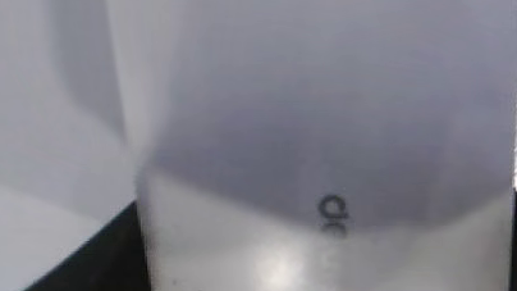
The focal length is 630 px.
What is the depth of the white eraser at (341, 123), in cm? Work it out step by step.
True size ≈ 6.0 cm
Endpoints: (126, 123), (515, 123)
Size in pixels = 515 - 126 = 389 px
Depth = focal length * true size / size in pixels = 630 * 6.0 / 389 = 9.7 cm
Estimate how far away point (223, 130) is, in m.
0.095
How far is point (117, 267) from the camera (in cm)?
9.2
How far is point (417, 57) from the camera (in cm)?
9.3
